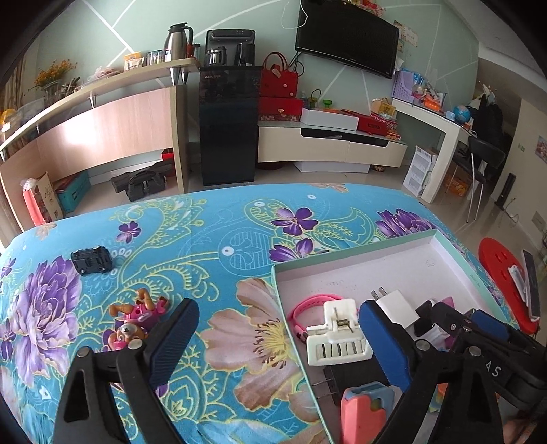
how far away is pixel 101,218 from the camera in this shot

267 millimeters

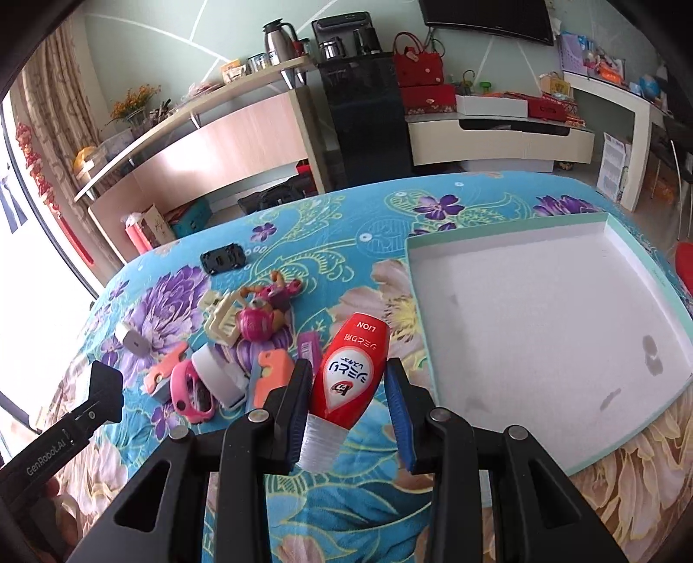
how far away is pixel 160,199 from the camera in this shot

1332 millimeters

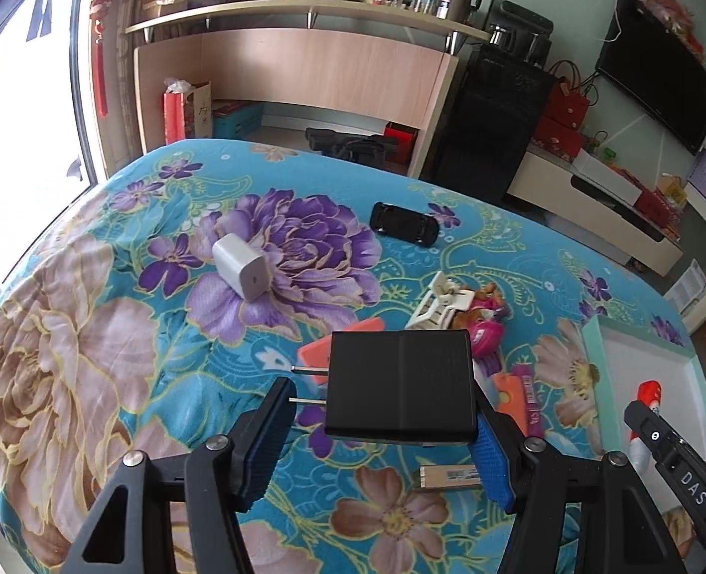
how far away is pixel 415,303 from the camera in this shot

270 millimeters

